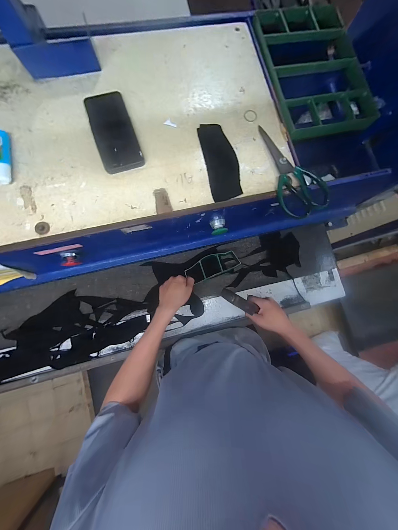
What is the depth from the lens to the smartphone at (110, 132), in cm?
35.9
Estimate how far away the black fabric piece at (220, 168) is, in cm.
37.0
